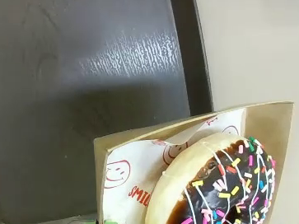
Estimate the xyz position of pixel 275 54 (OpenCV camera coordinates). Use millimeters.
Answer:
(157, -74, 346)

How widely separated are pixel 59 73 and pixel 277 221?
36.2 centimetres

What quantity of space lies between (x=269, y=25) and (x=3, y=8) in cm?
30.3

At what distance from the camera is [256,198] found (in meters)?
0.170

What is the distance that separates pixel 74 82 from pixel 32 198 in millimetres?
145

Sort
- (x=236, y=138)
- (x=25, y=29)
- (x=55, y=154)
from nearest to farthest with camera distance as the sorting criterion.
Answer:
(x=236, y=138) < (x=25, y=29) < (x=55, y=154)

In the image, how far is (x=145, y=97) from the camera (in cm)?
32.2

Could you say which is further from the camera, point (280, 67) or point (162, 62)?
point (280, 67)

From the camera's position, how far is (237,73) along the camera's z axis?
341 mm

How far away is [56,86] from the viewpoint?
0.302m

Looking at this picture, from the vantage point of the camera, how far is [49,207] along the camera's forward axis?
32.6 centimetres

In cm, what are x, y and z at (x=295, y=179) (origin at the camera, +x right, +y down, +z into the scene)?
(21.2, 8.9, 38.8)

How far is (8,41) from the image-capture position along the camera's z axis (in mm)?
283

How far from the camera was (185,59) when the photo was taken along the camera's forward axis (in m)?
0.318

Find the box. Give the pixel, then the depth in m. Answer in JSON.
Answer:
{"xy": [274, 134], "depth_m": 0.190}

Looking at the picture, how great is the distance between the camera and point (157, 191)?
147mm

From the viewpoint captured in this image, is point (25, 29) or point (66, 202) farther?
point (66, 202)

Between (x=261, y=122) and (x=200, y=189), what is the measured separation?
7.3cm
